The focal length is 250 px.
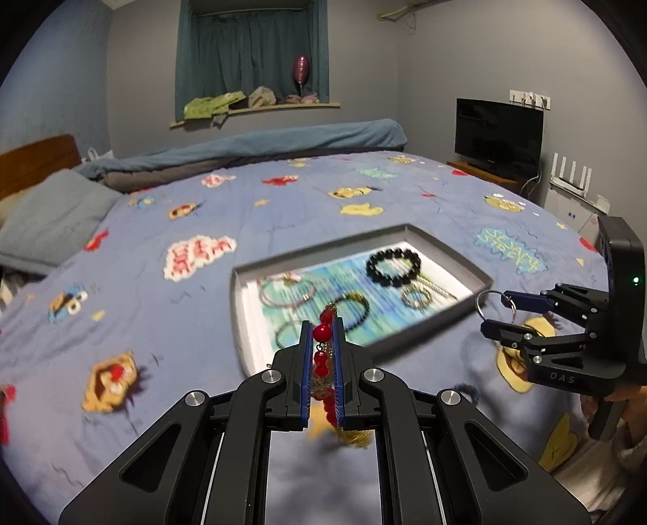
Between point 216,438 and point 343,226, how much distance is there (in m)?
0.449

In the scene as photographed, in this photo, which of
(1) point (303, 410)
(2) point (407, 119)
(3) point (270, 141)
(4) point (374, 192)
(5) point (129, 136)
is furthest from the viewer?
(2) point (407, 119)

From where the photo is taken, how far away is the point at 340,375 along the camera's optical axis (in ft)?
0.260

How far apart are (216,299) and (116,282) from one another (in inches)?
9.77

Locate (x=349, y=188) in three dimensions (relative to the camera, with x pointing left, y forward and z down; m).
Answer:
(-0.076, 0.690, -0.225)

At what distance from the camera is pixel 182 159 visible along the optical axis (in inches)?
38.24

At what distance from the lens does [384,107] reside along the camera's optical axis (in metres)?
2.188

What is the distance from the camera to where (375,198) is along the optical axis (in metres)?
0.615

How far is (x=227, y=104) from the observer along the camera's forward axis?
5.664 feet

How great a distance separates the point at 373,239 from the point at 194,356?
12.10 inches

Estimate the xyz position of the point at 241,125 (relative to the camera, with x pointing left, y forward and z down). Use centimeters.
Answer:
(74.5, 191.4, -128.6)

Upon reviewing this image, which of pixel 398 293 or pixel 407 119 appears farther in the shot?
pixel 407 119

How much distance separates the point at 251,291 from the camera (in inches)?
13.14

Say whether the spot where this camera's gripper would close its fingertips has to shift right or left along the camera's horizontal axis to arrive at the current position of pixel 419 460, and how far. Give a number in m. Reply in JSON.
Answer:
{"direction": "right", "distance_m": 0.023}

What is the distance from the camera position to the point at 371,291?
0.318 meters

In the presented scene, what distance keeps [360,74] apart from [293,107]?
2.552 ft

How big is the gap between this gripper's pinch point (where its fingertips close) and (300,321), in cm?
15.6

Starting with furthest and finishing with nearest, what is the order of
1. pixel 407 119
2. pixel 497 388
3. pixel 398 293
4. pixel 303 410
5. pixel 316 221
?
pixel 407 119
pixel 316 221
pixel 398 293
pixel 497 388
pixel 303 410

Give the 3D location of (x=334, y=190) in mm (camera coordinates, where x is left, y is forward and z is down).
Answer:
(-31, 689, -217)

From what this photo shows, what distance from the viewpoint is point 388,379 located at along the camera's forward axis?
7.4 cm

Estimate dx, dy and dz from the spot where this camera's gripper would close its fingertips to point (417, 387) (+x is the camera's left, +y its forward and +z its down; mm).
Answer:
(-88, 70, 78)

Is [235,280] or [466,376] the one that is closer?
[466,376]

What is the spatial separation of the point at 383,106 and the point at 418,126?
1.681ft

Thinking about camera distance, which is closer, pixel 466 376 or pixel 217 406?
pixel 217 406

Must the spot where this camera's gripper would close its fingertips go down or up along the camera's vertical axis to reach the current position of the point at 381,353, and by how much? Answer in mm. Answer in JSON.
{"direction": "down", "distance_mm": 47}

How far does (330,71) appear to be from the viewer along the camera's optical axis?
1852mm

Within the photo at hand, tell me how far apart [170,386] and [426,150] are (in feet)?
7.822
